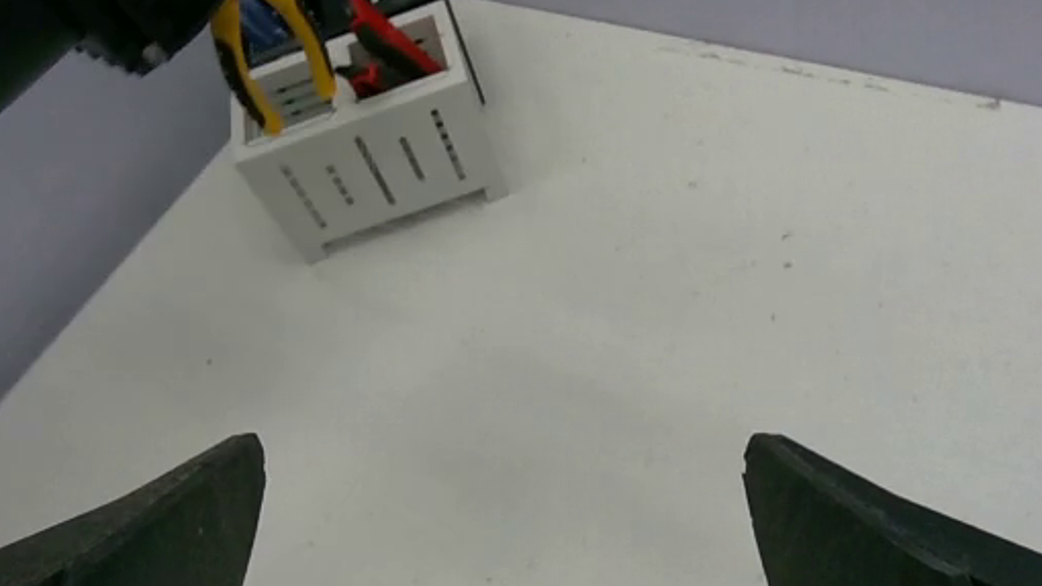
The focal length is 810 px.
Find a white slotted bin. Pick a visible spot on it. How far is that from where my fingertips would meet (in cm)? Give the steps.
Where the fingertips would meet: at (499, 456), depth ≈ 14.9 cm
White slotted bin: at (348, 170), depth ≈ 62.9 cm
Ahead = object depth − fingertip depth = 62.9 − 14.9 = 48.0 cm
Right of the fingertips ≈ -12.5 cm
Down from the fingertips ≈ -14.8 cm
Total distance = √(ahead² + right² + down²) = √(48.0² + (-12.5)² + (-14.8)²) = 51.8 cm
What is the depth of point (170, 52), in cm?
34.9
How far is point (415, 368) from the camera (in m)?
0.62
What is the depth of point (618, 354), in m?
0.59
